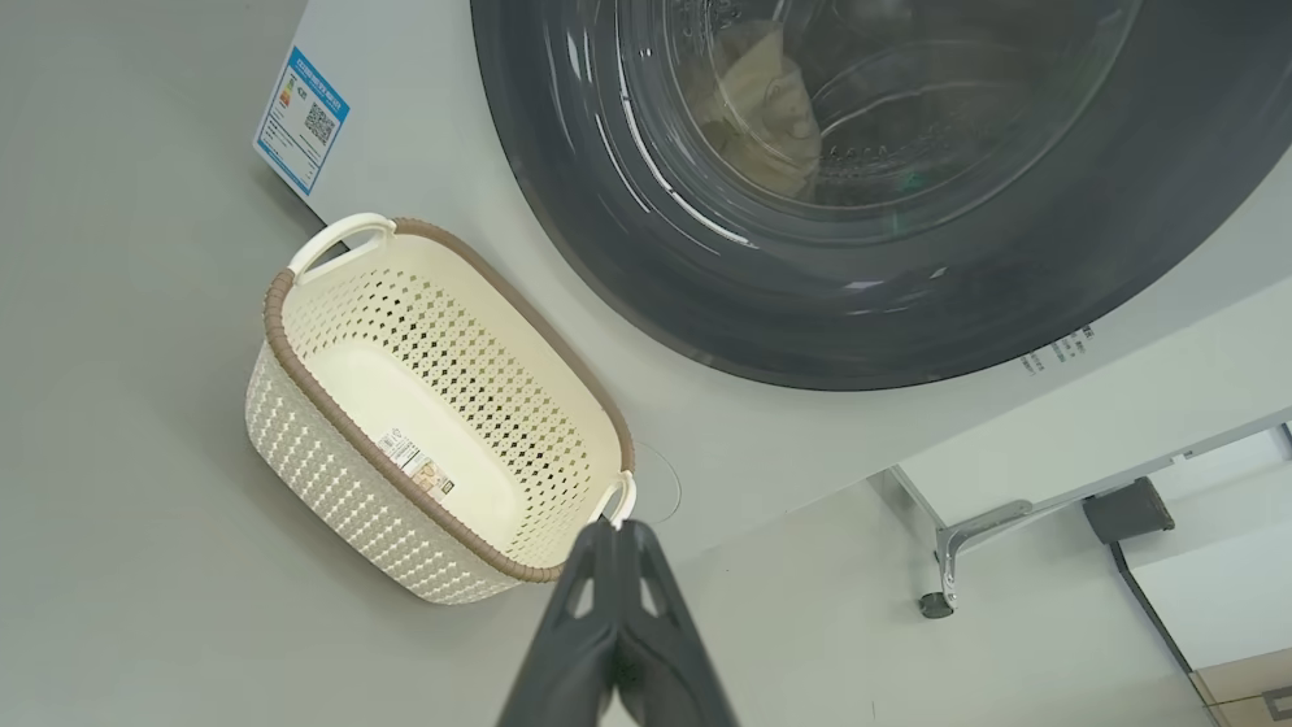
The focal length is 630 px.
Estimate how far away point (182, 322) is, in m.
0.49
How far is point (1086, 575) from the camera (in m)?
2.46
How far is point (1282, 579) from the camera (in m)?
2.93
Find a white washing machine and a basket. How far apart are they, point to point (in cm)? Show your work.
White washing machine: at (839, 204), depth ≈ 44.4 cm
Basket: at (435, 421), depth ≈ 60.3 cm
Gap in the image plane ≈ 36.1 cm
Depth gap = 60.3 - 44.4 = 15.9 cm
Distance = √(gap in the image plane² + depth gap²) = √(36.1² + 15.9²) = 39.4 cm
